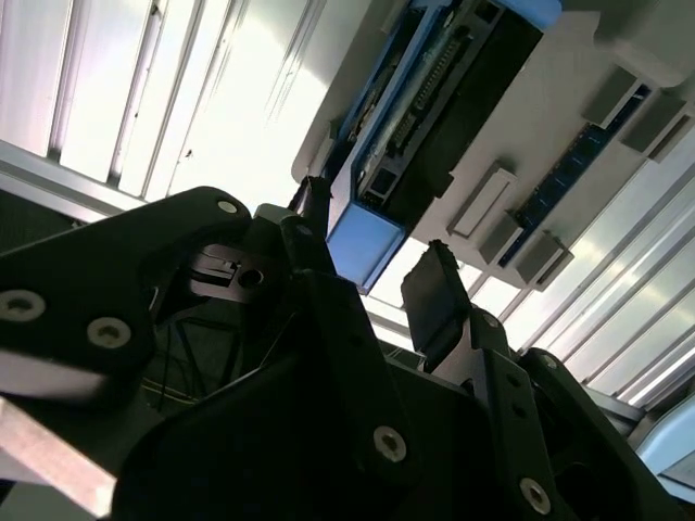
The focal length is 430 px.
1. Could you figure out which of pixel (116, 79) and pixel (315, 251) is farther away?
pixel (116, 79)
2. Could you figure out which of pixel (421, 290) and pixel (580, 460) is farther away?
pixel (421, 290)
3. Could you figure out which of pixel (234, 339) and pixel (305, 212) is farther away?
pixel (234, 339)
